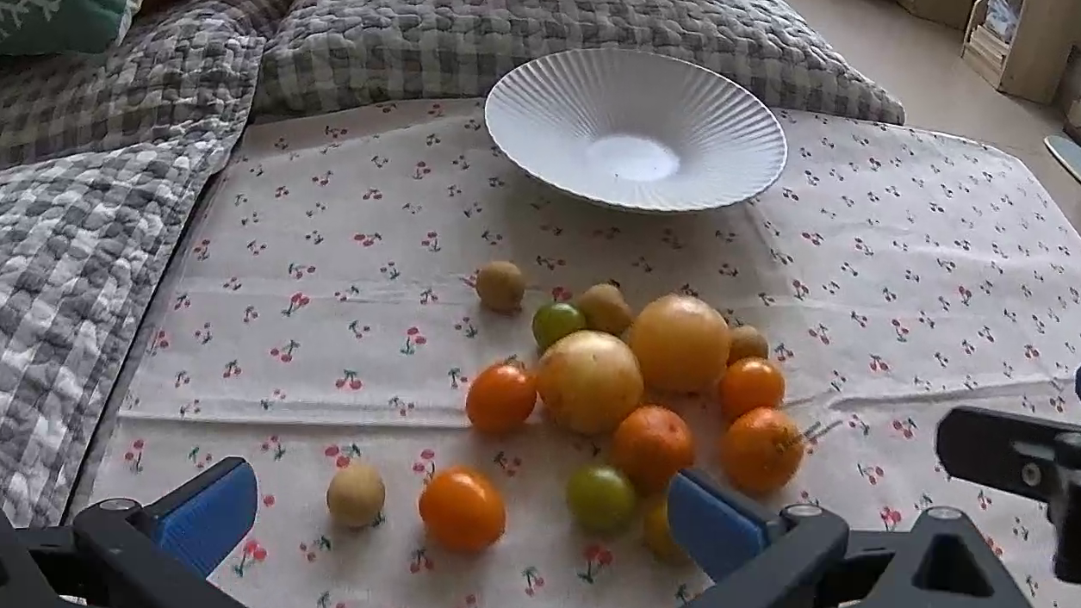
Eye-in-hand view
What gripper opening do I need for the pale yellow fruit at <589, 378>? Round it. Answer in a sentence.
The real-world width of the pale yellow fruit at <589, 378> is close to 5 centimetres.

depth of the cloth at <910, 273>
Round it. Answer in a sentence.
Measured from the camera, the cloth at <910, 273> is 37 centimetres away.

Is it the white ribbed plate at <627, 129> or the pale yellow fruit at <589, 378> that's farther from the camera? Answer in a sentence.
Between the pale yellow fruit at <589, 378> and the white ribbed plate at <627, 129>, the one that lies farther from the camera is the white ribbed plate.

